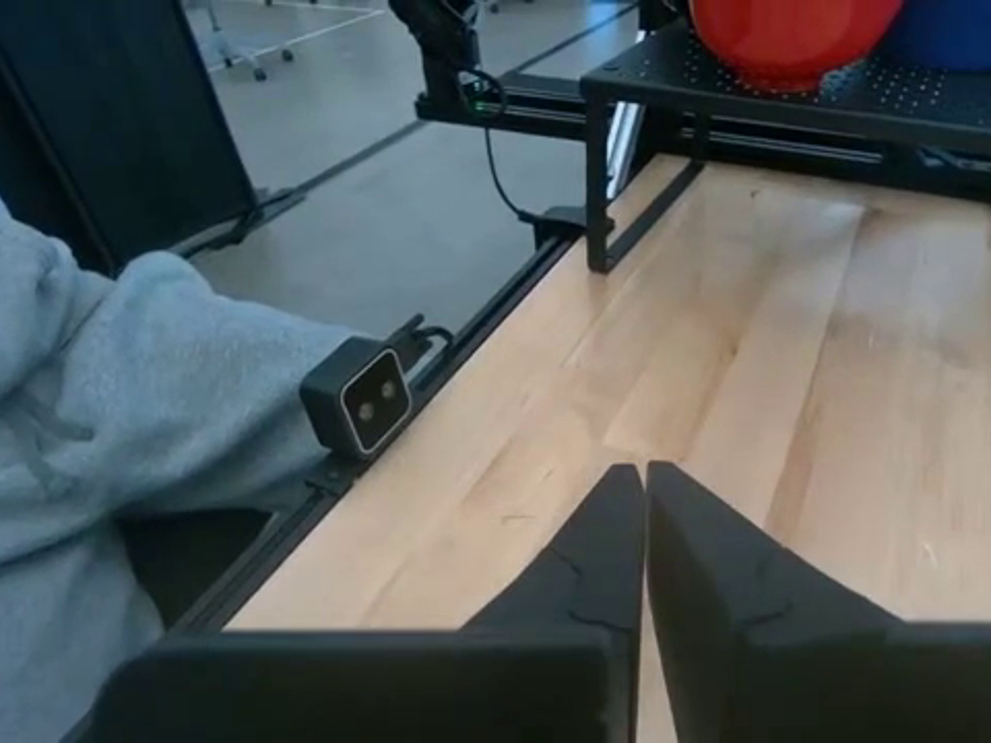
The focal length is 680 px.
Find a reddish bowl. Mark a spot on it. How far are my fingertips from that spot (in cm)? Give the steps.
Where the fingertips would meet: pixel (644, 492), depth ≈ 10.9 cm
Reddish bowl: pixel (785, 40), depth ≈ 33.7 cm
Forward = object depth - fingertip depth = 33.7 - 10.9 = 22.8 cm
Right of the fingertips ≈ 9.3 cm
Down from the fingertips ≈ -18.8 cm
Straight-line distance = √(forward² + right² + down²) = √(22.8² + 9.3² + (-18.8)²) = 31.0 cm
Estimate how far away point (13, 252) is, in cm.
53.2
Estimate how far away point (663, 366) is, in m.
0.407
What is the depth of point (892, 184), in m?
0.580
